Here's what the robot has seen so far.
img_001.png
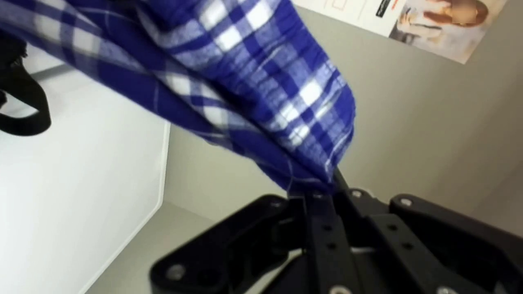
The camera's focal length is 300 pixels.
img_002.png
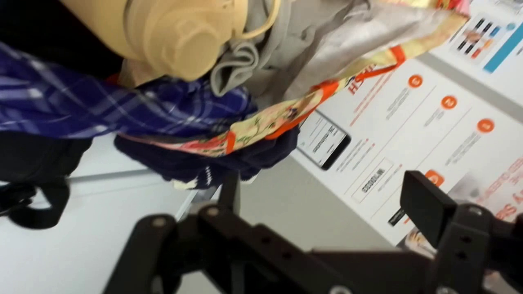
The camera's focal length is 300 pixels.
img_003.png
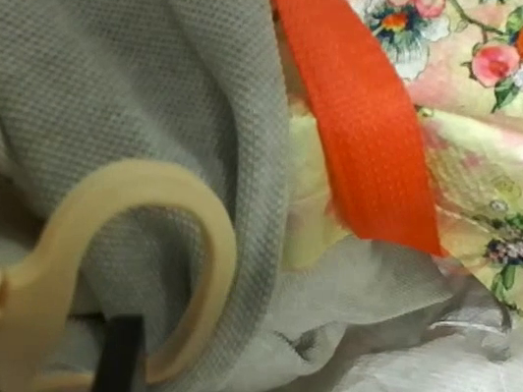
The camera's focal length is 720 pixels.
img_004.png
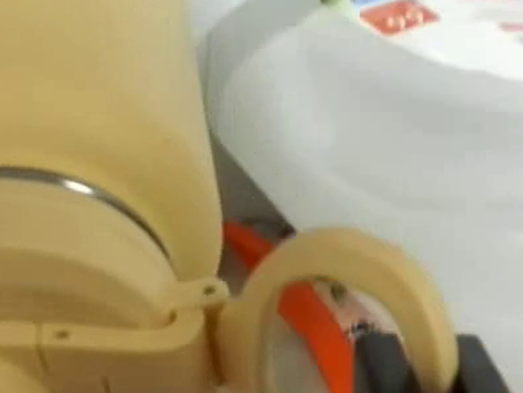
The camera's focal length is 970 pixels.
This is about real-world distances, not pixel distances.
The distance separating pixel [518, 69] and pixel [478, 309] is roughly 0.108 m.
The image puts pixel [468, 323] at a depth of 0.322 m.
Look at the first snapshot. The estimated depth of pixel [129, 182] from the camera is 0.938 m.
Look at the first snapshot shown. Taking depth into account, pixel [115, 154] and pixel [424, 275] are 0.841 m apart.
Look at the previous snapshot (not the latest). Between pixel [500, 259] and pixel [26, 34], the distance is 0.199 m.
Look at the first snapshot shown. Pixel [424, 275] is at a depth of 0.075 m.
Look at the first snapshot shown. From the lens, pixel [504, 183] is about 0.879 m away.
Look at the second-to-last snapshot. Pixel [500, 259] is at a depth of 0.297 m.
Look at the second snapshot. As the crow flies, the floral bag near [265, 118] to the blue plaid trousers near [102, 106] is 0.184 m.
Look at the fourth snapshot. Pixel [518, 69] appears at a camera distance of 0.381 m.
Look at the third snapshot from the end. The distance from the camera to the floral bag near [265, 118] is 0.385 m.
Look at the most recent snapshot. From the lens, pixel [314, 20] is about 0.430 m away.
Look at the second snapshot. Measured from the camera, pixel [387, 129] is 0.814 m away.
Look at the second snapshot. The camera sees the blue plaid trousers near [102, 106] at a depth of 0.294 m.
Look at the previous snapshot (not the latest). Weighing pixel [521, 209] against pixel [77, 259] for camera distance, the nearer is pixel [77, 259].
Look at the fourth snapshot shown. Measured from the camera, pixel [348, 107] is 0.400 m away.
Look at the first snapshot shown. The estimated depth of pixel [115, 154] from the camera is 0.795 m.
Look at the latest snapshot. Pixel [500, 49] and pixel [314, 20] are 0.082 m apart.
